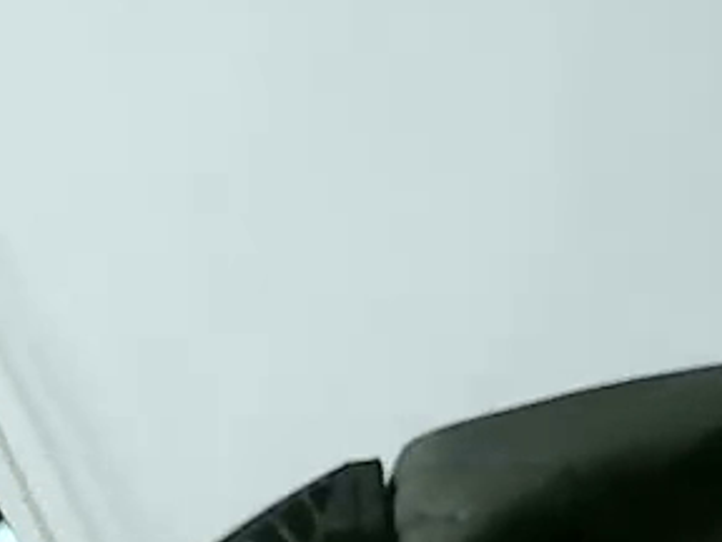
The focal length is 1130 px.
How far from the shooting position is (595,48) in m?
0.46

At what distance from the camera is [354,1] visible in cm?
49.8

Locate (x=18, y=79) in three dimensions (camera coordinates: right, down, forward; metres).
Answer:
(-0.161, -0.091, 0.558)

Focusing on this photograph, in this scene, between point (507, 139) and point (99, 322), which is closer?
point (507, 139)

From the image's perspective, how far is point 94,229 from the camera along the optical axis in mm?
536

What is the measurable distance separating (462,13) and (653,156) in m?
0.10

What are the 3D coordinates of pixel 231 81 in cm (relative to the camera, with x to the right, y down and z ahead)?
(-5.7, -8.5, 51.7)

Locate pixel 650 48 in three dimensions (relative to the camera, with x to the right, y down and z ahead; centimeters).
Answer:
(11.6, -8.9, 44.9)

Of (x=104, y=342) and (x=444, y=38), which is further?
(x=104, y=342)

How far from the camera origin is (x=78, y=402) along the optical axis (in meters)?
0.53

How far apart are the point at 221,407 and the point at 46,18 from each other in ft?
0.67

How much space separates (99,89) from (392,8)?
0.15 meters

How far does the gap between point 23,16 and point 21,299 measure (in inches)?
5.31

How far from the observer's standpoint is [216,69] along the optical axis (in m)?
0.52

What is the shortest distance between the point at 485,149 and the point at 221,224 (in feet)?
0.41

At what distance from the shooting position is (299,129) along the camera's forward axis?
1.650ft

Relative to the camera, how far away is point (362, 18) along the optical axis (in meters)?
0.50

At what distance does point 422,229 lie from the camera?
480mm

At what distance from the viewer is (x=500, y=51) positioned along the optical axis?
47.3 centimetres

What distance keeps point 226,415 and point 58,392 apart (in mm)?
85

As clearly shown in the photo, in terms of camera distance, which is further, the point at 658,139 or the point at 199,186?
the point at 199,186
